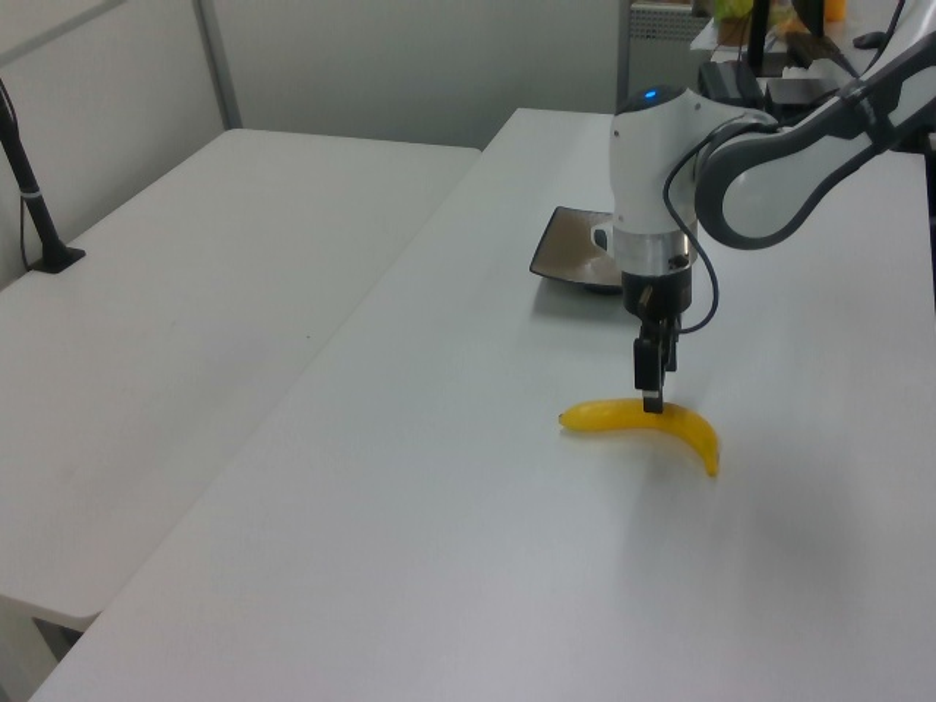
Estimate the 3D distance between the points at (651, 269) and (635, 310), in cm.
6.0
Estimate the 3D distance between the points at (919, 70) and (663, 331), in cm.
35.2
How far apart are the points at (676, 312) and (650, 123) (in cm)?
21.1
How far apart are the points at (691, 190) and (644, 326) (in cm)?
15.7
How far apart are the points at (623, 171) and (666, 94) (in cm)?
8.3
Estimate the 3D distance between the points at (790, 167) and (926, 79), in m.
0.127
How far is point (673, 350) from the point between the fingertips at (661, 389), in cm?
5.3
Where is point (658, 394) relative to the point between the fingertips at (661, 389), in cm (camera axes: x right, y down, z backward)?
-1.5, 0.3, 5.4
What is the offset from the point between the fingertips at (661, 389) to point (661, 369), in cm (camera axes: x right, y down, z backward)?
-1.5, -2.6, 6.9
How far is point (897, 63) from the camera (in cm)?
75.2
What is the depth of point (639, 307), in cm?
96.5
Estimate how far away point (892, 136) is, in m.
0.771
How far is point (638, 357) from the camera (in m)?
0.957
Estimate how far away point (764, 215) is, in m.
0.793
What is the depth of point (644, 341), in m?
0.951
